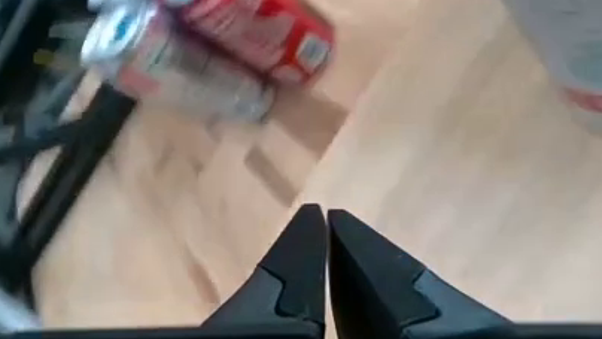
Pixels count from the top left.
lens-to-point (423, 156) distance = 0.26 m
3D dist point (297, 235) to point (423, 156) = 0.18 m
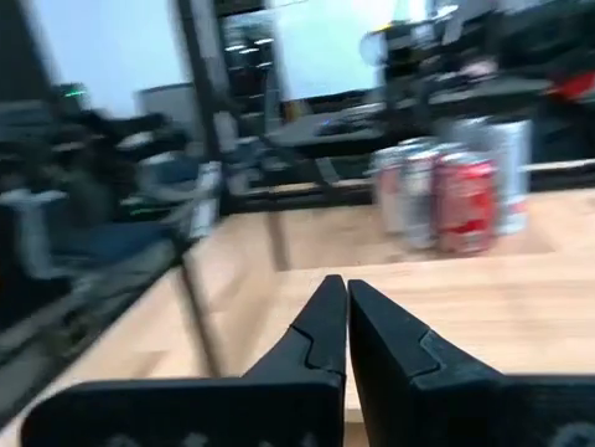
lens-to-point (139, 40) distance = 3.22 m
3D dist point (560, 286) to point (144, 87) = 3.53 m
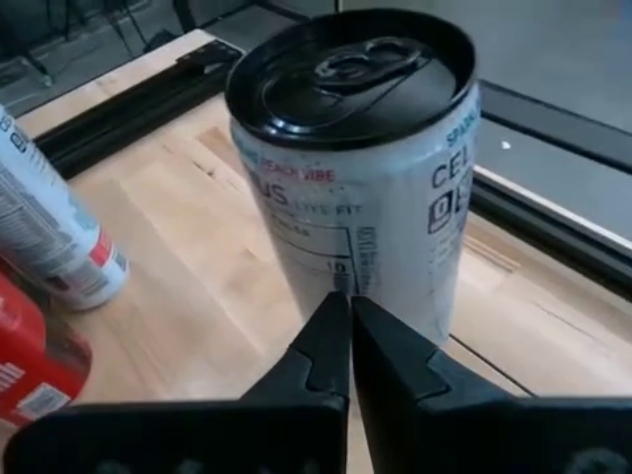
lens-to-point (528, 30) distance = 2.14 m
3D dist point (50, 86) to point (141, 333) = 2.82 m
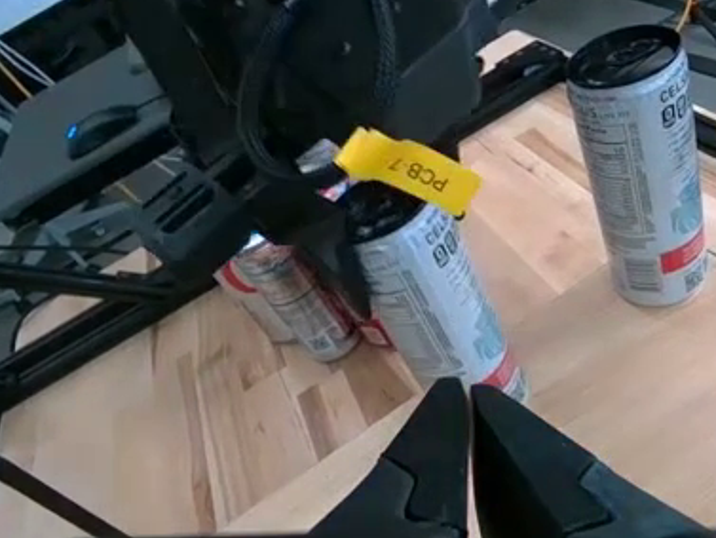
lens-to-point (18, 75) distance = 2.80 m
3D dist point (599, 192) to point (517, 164) = 0.30 m
